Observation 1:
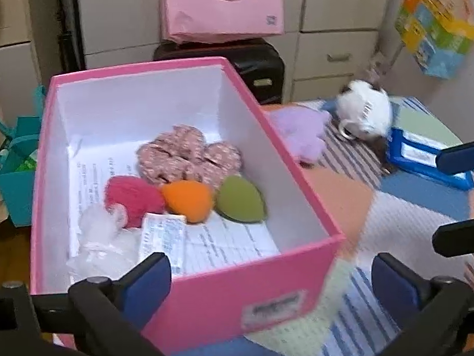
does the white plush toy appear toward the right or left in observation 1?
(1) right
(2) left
(1) right
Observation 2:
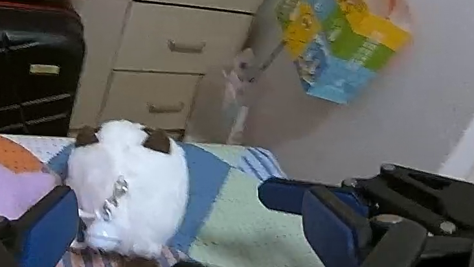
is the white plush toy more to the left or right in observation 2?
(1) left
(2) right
(1) left
